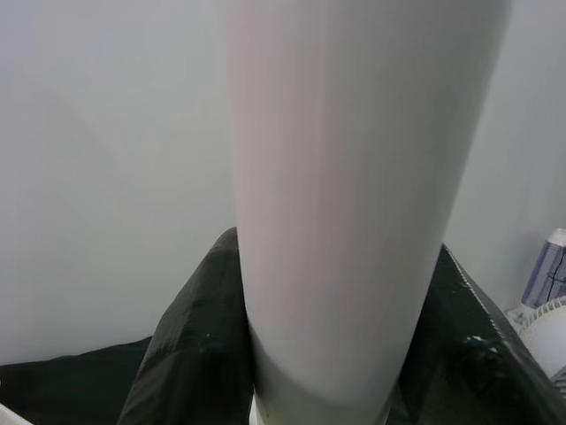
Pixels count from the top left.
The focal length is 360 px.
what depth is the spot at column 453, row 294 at 2.5 inches
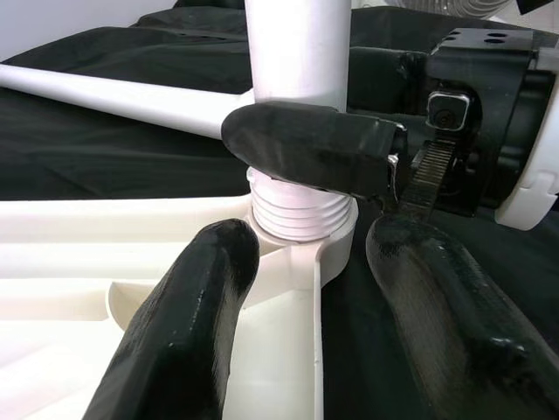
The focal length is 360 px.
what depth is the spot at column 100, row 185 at 11.4 inches
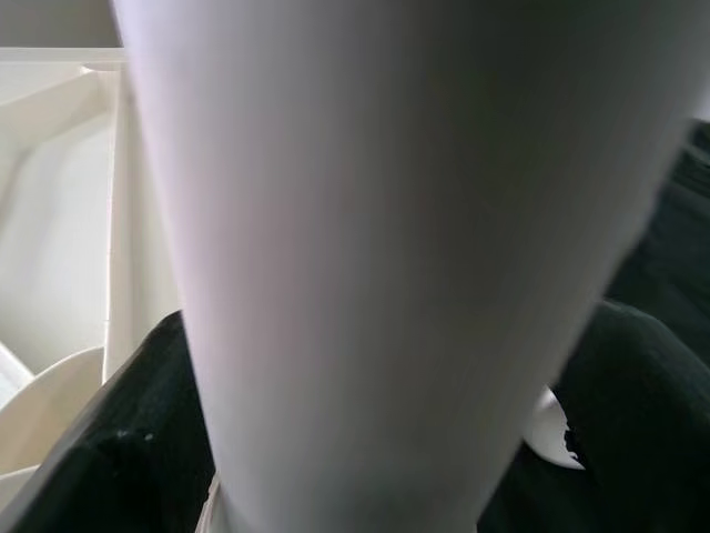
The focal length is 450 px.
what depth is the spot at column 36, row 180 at 11.5 inches
